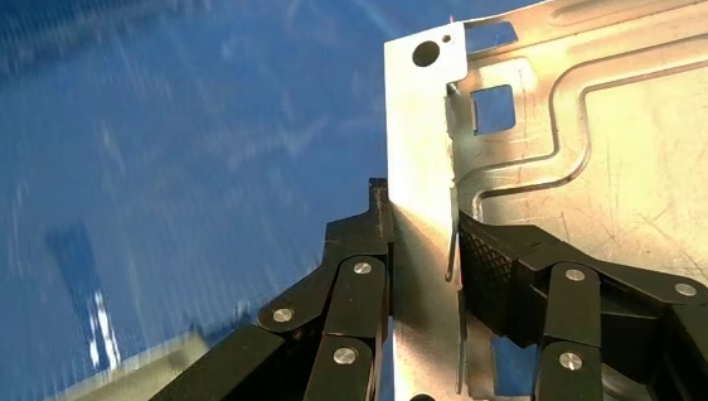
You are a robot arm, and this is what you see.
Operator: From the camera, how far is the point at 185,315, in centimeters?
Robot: Maybe 20.5 centimeters.
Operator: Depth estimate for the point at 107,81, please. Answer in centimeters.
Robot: About 29.8 centimeters.
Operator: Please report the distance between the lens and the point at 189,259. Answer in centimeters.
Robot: That's 22.1 centimeters.
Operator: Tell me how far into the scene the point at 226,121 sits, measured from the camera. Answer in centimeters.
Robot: The point at 226,121 sits about 27.0 centimeters away.
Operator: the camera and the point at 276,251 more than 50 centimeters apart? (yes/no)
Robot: No
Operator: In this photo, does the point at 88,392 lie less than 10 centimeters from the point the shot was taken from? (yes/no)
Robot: No
